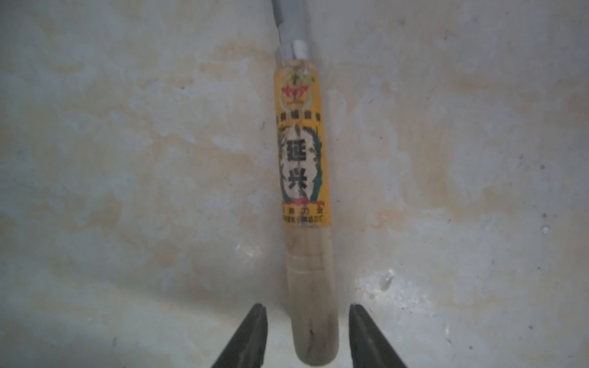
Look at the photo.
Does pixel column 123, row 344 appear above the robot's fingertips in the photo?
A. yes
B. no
B.
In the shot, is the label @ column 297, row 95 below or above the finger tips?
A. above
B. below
A.
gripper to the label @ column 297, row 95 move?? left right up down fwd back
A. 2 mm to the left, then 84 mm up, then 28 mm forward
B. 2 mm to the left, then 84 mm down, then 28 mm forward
A.
